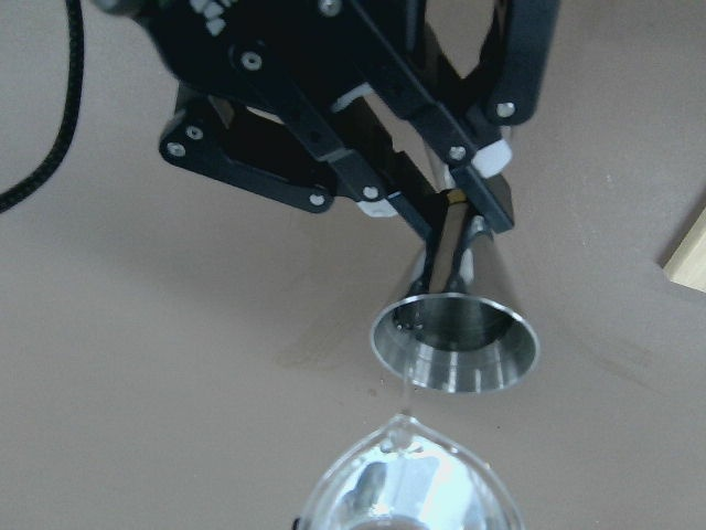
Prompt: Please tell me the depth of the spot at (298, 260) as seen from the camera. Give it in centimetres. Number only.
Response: 48.6

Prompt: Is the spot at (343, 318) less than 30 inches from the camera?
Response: Yes

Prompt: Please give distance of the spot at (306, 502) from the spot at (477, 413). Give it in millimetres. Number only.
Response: 284

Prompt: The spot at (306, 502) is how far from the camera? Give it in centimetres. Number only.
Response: 67.4

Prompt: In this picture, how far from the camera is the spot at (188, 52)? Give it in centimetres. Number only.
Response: 12.8

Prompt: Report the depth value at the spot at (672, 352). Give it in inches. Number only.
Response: 17.8

